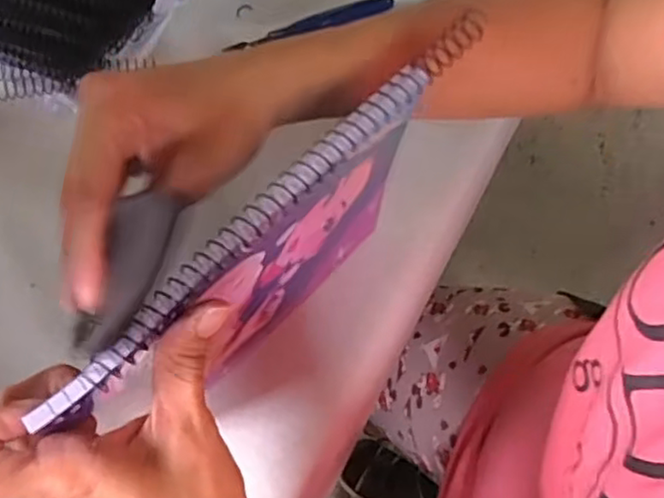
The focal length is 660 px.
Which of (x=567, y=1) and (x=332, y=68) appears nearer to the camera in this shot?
(x=332, y=68)

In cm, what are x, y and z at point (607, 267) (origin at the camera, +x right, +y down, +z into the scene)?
(50.6, 3.5, 129.1)

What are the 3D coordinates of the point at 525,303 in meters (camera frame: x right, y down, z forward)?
(0.157, 0.045, 0.565)

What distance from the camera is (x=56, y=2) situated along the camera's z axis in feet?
1.402

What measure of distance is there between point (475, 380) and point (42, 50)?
39.6cm

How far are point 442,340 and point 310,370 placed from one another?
215 millimetres

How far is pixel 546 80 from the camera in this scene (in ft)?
1.151

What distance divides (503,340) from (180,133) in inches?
13.95

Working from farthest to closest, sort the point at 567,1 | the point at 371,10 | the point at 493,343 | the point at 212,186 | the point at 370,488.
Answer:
1. the point at 370,488
2. the point at 493,343
3. the point at 371,10
4. the point at 567,1
5. the point at 212,186

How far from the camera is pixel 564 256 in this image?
1.296 m

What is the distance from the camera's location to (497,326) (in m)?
0.542

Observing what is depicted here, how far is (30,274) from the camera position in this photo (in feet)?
1.219

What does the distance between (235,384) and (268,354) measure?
0.024 m

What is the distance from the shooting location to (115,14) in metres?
0.429

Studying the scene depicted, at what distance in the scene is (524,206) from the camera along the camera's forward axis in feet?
4.277

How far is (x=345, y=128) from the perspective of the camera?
0.254 m

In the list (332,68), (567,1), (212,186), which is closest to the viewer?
(212,186)

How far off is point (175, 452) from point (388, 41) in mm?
196

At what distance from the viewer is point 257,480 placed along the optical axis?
331mm

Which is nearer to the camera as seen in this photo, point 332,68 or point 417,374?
point 332,68

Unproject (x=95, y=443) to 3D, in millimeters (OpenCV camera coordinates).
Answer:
(-79, 65, 213)

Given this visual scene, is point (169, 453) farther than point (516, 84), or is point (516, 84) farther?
point (516, 84)

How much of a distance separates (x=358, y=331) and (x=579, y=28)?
0.189 metres
